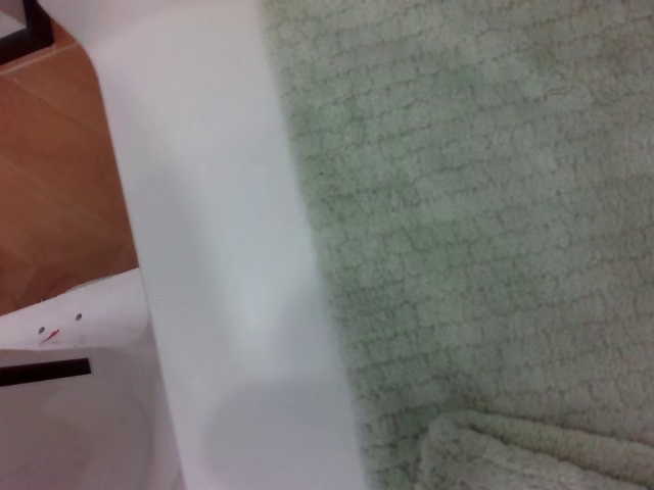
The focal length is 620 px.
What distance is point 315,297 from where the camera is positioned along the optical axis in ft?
0.73

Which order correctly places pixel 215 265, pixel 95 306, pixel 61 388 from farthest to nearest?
1. pixel 95 306
2. pixel 61 388
3. pixel 215 265

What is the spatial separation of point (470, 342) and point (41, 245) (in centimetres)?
107.8

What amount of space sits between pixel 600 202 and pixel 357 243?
0.266 feet

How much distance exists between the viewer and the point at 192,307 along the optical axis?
0.24m

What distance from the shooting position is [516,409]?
0.20 metres

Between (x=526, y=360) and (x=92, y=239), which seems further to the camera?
(x=92, y=239)

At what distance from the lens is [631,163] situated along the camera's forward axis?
204 millimetres

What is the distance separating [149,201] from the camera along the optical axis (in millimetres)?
248

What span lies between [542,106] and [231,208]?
11.7cm

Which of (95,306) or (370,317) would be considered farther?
(95,306)

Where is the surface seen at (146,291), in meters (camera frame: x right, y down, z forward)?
(-0.074, 0.018, 0.245)

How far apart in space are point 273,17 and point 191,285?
10.7cm

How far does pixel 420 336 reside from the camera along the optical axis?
21.1 cm

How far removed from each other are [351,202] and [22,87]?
1.13 m

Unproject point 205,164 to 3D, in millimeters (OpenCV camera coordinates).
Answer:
(-50, -32, 241)

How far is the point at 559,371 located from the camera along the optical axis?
0.657 feet

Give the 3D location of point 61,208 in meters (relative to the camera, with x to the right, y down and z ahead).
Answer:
(-0.486, -0.068, 1.117)

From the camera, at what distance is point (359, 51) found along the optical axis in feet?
0.74

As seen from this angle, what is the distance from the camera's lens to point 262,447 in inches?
8.83

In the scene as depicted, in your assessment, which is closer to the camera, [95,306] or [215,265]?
[215,265]

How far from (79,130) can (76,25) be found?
3.051 feet

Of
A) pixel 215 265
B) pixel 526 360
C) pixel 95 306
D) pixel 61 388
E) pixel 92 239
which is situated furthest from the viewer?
pixel 92 239
